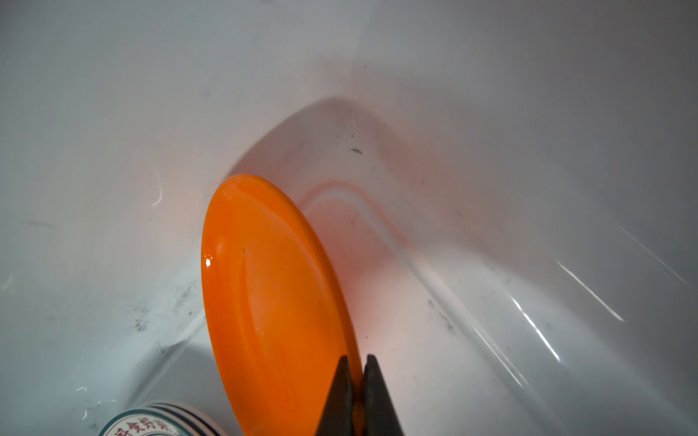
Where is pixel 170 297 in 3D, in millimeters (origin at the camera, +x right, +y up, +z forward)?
(-134, -48, 177)

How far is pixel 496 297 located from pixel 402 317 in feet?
0.147

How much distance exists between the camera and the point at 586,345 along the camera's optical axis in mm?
102

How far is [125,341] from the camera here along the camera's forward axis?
0.189 m

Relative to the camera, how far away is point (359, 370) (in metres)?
0.080

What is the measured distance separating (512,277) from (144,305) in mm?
243

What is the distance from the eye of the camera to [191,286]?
17.3 centimetres

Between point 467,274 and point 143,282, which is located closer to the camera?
point 467,274

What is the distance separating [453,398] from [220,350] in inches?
5.64

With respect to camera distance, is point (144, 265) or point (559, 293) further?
point (144, 265)

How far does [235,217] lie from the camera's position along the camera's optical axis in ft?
0.483

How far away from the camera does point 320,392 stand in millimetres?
122

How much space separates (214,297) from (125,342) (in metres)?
0.094

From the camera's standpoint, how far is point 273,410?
144 millimetres

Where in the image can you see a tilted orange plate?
[264, 294]

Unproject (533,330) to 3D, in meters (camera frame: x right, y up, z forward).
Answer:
(0.078, -0.043, 0.108)

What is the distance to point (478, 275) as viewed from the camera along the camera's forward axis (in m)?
0.115

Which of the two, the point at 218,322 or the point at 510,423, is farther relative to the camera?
the point at 218,322
